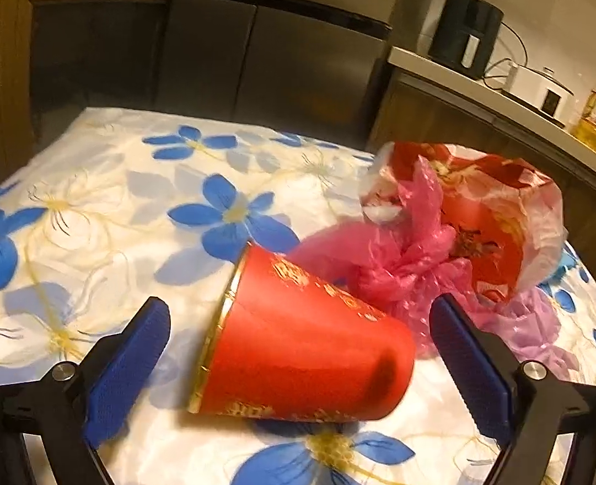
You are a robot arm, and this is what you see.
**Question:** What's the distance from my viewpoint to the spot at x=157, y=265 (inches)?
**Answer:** 7.5 inches

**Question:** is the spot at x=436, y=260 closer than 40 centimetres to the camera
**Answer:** Yes

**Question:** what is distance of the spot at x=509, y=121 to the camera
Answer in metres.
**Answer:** 0.751 metres

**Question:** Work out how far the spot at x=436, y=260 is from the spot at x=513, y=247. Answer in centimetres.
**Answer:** 5.8 centimetres

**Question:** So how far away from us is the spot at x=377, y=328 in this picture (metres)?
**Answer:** 0.135 metres

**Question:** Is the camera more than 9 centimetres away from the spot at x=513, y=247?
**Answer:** Yes

